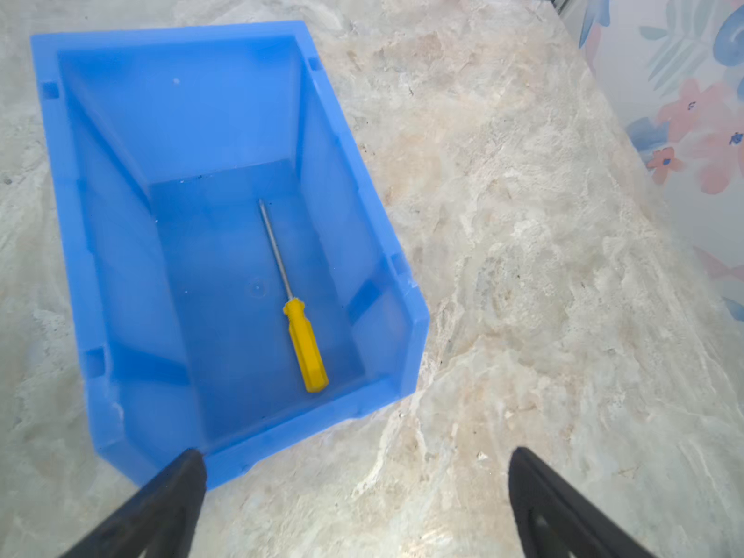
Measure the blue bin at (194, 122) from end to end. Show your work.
True size: about 25.2 cm
Edge pixels: (206, 26), (271, 453)
Size in pixels = sqrt((271 - 206)^2 + (453 - 26)^2) = 432 px
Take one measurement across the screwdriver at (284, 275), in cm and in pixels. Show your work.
True size: about 16.6 cm
Edge pixels: (262, 200), (319, 391)
Size in pixels = sqrt((319 - 262)^2 + (391 - 200)^2) = 199 px
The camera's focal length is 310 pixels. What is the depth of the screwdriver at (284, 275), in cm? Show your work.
Distance from the camera = focal length * true size / size in pixels = 310 * 16.6 / 199 = 25.9 cm
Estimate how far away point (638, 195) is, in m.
0.408
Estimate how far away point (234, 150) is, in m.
0.277
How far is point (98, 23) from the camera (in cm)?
32.0
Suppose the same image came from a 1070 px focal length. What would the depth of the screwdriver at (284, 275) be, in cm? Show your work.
Distance from the camera = focal length * true size / size in pixels = 1070 * 16.6 / 199 = 89.3 cm
